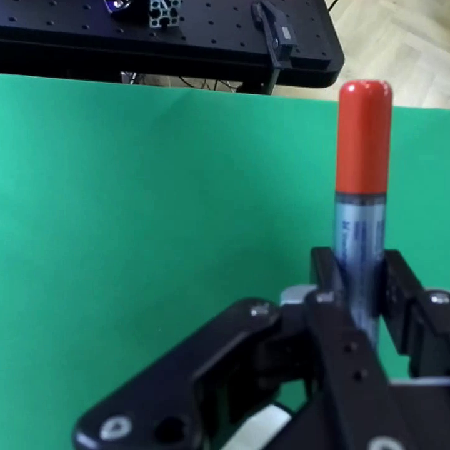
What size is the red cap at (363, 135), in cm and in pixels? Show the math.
Real size ≈ 3.7 cm
Edges: (360, 193), (367, 80)
Size in the image = √((367 - 360)² + (193 - 80)²) = 113 px
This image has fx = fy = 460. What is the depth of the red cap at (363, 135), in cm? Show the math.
Depth = focal length × real size / size in the image = 460 × 3.7 / 113 = 15.1 cm
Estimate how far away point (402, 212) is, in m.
0.401
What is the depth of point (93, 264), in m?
0.306
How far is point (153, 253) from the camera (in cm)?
32.1
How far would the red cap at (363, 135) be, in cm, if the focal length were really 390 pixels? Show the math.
Depth = focal length × real size / size in the image = 390 × 3.7 / 113 = 12.8 cm
